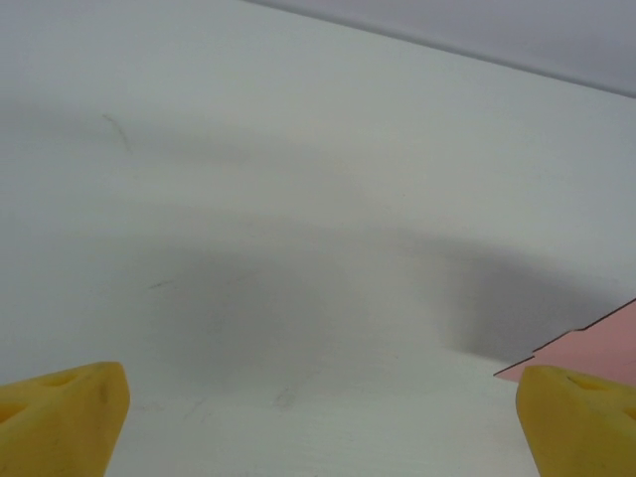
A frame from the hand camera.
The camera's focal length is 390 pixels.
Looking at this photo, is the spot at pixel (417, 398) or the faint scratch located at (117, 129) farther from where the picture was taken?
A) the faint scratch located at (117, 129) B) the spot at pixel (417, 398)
A
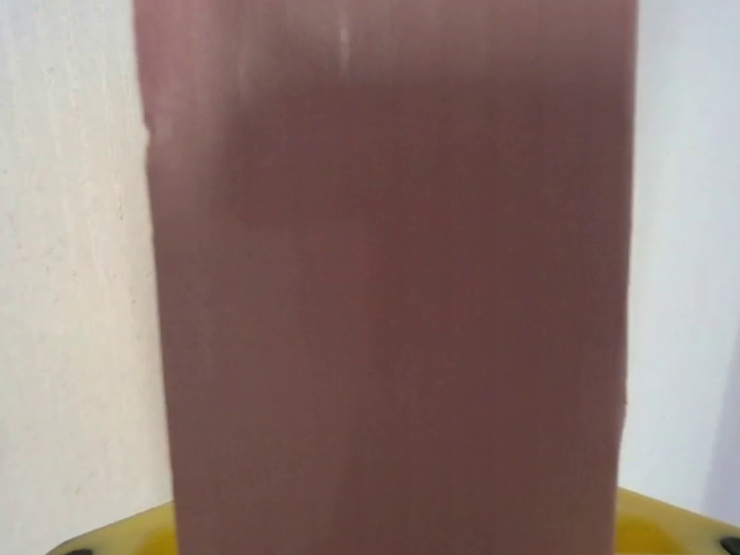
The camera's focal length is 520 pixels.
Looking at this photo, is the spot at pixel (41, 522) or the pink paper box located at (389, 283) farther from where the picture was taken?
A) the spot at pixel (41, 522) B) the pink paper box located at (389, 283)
A
